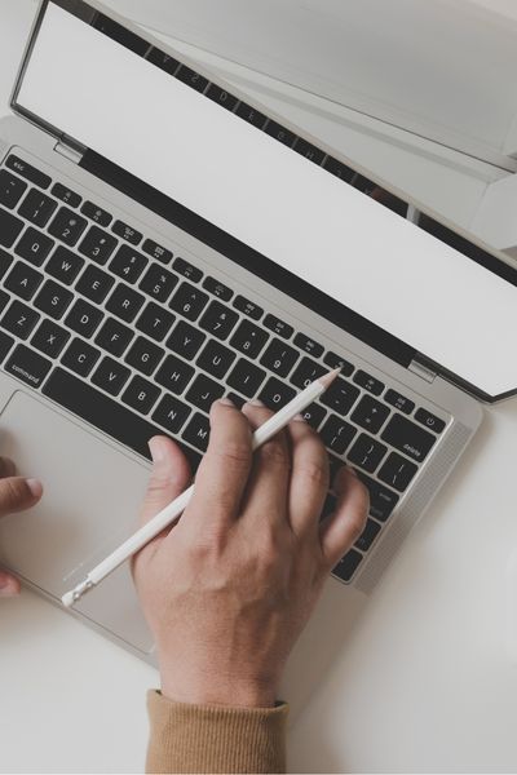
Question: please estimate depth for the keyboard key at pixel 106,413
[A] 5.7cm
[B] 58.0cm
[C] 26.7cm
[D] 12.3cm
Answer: B

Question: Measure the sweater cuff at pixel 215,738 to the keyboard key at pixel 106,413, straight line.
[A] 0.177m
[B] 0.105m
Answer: A

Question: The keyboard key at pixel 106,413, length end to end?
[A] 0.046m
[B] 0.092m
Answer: B

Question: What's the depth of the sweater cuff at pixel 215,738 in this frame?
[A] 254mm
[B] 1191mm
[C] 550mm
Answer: C

